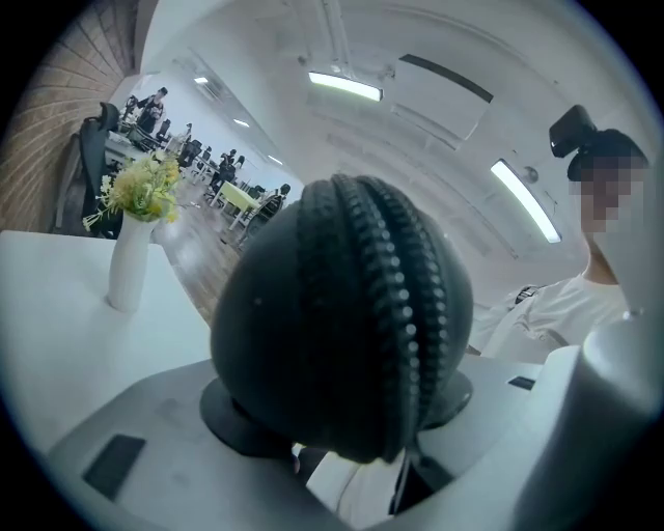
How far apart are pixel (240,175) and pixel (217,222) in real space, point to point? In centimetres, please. 153.8 centimetres
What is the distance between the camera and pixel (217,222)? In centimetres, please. 272.8 centimetres
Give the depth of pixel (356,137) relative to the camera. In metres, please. 2.934 metres
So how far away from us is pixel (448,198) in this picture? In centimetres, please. 265.8 centimetres
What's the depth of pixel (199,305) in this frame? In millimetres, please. 1216 millimetres
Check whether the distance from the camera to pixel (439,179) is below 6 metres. yes
